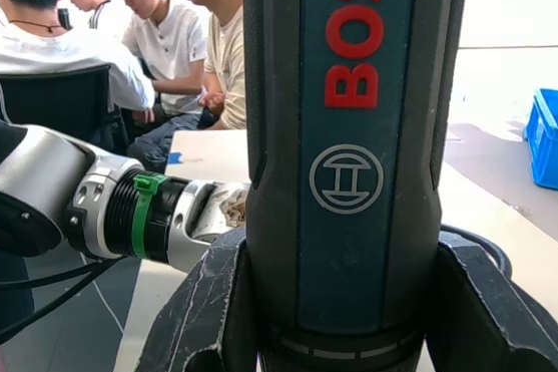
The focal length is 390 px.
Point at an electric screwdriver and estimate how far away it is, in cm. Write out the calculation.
Location: (349, 154)
Opposite edges: (251, 191), (437, 191)
Size in the image = 437 - 251 = 186 px
Actual size ≈ 3.1 cm
Distance = focal length × actual size / size in the image = 390 × 3.1 / 186 = 6.5 cm
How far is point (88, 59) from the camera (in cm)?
109.0
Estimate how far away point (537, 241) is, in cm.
37.5
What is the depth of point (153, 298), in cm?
28.9
